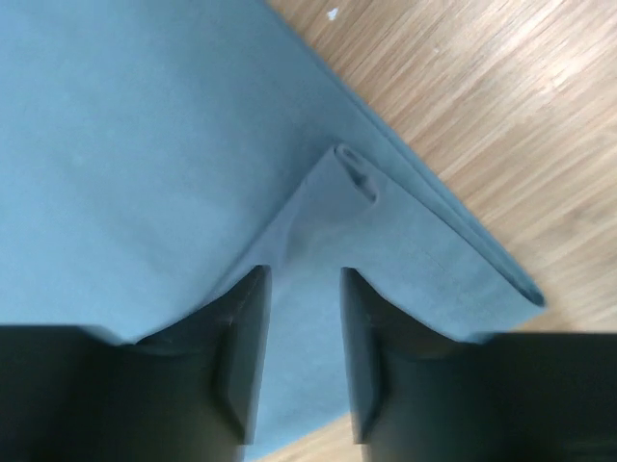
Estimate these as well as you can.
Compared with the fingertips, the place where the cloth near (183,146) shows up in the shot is higher.
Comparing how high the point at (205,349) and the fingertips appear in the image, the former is lower.
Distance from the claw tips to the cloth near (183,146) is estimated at 3 inches.
